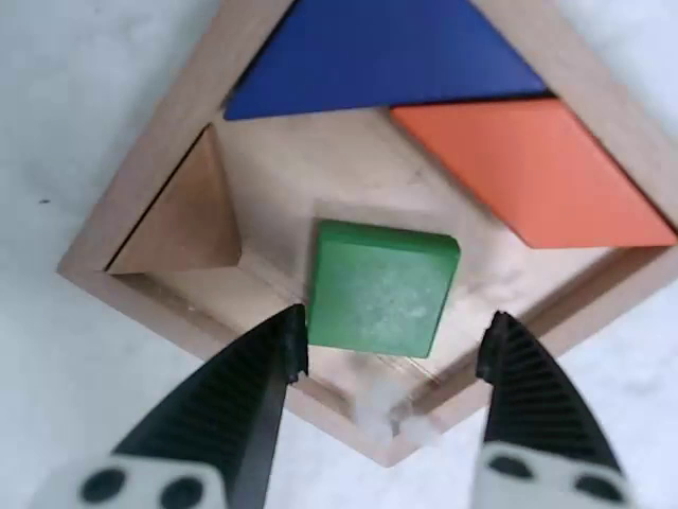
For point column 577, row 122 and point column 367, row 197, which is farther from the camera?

point column 367, row 197

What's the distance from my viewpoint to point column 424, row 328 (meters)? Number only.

0.138

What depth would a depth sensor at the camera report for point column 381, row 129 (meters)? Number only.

0.113

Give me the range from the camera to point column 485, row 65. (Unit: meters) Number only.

0.097

